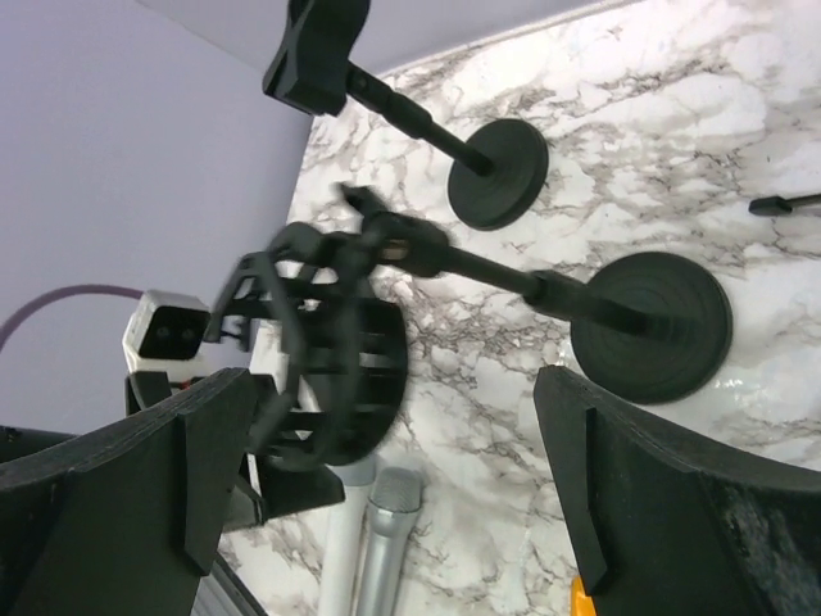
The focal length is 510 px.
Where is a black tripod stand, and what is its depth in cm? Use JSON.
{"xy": [500, 166], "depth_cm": 46.8}
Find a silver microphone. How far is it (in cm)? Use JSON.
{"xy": [394, 506], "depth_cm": 44.9}
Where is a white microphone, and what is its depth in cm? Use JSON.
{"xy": [340, 561], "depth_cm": 49.9}
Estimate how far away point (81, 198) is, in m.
0.634
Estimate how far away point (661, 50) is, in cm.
39.8
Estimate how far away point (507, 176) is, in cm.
46.1
